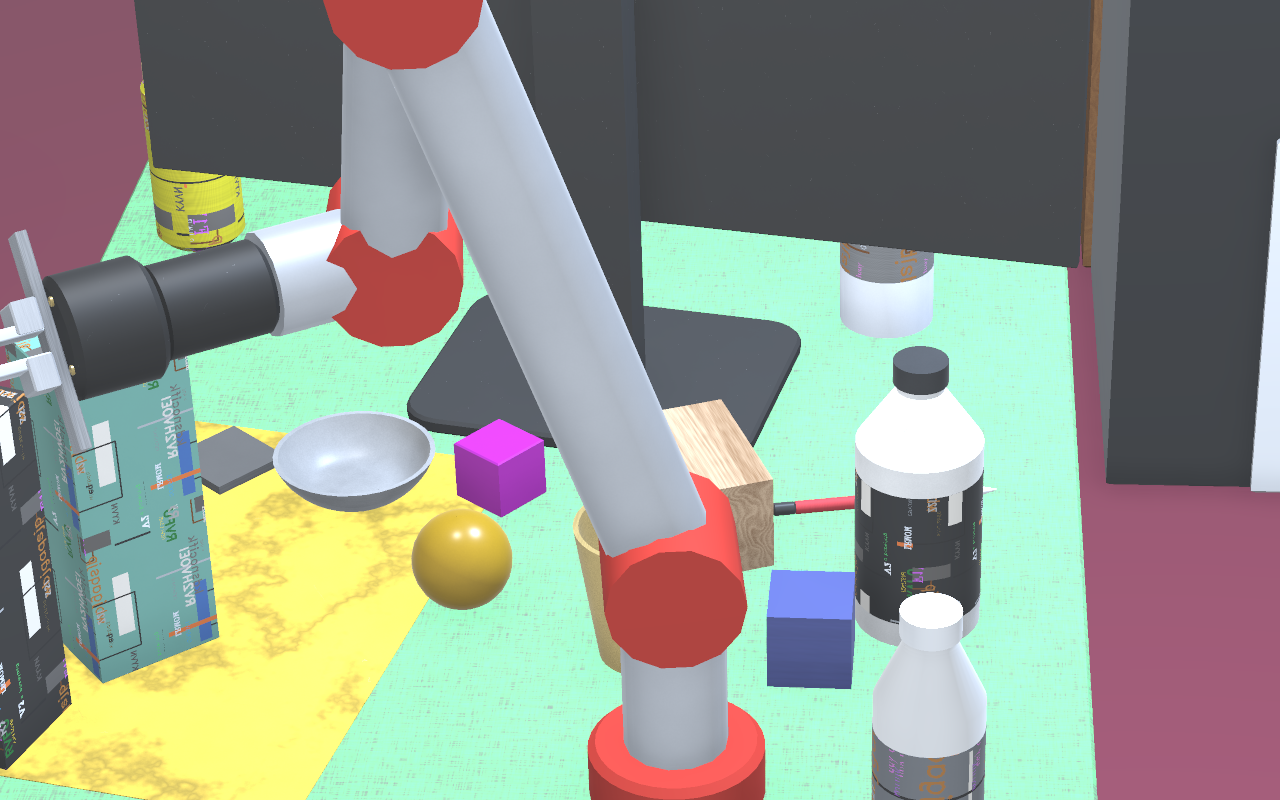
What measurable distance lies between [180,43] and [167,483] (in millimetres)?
368

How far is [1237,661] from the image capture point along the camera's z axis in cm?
311.9

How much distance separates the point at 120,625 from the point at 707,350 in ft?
1.510

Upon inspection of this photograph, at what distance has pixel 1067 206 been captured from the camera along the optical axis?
6.280 ft

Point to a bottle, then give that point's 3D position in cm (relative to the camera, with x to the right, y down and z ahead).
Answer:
[929,710], at (13.7, 14.7, 155.7)

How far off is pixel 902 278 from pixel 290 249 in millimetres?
590

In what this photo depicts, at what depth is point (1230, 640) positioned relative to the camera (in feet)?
10.331

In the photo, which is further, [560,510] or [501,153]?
[560,510]

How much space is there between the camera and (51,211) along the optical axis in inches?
157.14

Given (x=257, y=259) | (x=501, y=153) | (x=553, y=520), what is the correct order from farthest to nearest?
(x=553, y=520) → (x=257, y=259) → (x=501, y=153)

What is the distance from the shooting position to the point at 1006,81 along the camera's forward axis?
1.885 metres

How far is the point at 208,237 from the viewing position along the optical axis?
222.7 centimetres

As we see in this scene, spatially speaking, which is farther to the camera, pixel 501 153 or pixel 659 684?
pixel 659 684

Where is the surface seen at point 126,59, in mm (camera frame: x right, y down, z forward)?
(-679, -450, 4364)

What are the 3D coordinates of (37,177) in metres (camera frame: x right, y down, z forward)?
(-0.744, -0.275, 4.071)

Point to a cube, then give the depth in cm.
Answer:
(810, 629), 176.4 cm

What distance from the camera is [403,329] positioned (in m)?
1.627

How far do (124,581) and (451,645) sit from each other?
18.4cm

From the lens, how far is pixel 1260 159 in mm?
3188
